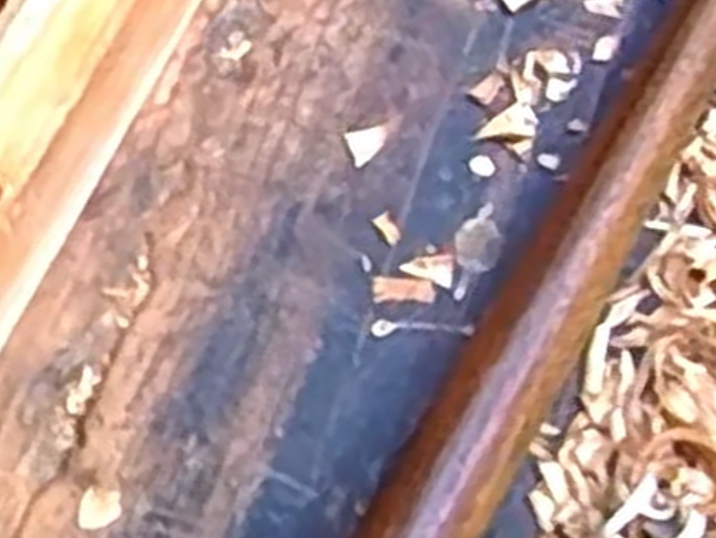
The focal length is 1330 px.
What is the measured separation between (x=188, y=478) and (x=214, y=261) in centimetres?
4.0

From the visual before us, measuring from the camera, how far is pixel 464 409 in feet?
0.698

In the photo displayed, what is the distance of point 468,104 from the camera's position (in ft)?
0.846

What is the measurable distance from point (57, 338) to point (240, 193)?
0.042 m

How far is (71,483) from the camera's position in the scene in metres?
0.231

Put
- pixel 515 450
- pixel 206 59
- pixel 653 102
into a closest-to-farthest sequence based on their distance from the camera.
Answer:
pixel 515 450, pixel 653 102, pixel 206 59

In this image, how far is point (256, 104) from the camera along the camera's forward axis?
0.853ft

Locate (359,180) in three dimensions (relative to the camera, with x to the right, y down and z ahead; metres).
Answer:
(0.000, -0.017, 0.252)

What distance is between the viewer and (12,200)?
0.746ft

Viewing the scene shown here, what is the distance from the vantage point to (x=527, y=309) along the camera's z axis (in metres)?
0.221

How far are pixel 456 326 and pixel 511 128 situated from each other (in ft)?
0.136

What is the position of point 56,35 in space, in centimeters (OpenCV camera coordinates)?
(-5.4, -4.2, 23.7)

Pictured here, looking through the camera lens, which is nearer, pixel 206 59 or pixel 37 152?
pixel 37 152

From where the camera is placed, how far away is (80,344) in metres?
0.242

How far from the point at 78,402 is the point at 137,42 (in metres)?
0.066

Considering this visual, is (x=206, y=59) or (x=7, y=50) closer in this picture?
(x=7, y=50)

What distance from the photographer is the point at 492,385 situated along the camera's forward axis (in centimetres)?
21.5

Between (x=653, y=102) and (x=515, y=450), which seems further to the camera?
(x=653, y=102)

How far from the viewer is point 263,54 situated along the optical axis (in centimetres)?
26.5

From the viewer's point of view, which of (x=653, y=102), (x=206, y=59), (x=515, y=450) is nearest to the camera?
(x=515, y=450)

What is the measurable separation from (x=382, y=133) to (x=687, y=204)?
5.9 centimetres

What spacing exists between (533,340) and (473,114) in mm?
57

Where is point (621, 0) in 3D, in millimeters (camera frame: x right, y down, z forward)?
(54, -55, 267)
